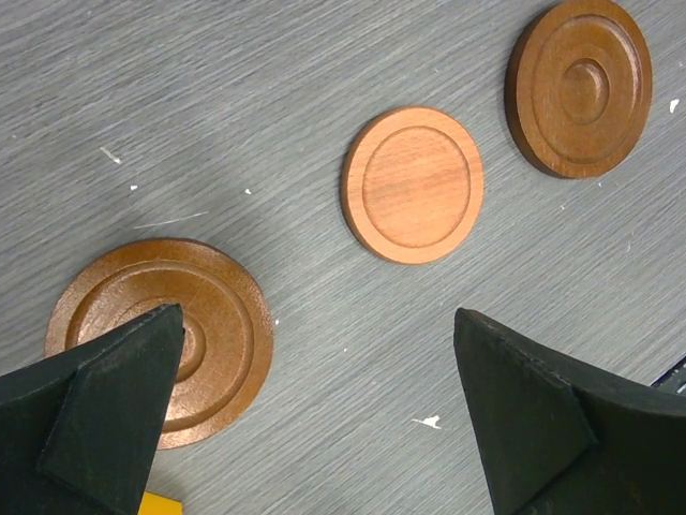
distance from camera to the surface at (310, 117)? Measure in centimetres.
24.6 cm
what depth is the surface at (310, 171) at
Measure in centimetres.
25.1 cm
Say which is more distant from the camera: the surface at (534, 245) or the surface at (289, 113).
the surface at (534, 245)
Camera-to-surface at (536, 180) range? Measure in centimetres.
30.4 cm
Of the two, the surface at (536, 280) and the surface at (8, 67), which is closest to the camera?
the surface at (8, 67)
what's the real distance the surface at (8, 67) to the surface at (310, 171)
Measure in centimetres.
14.5 cm
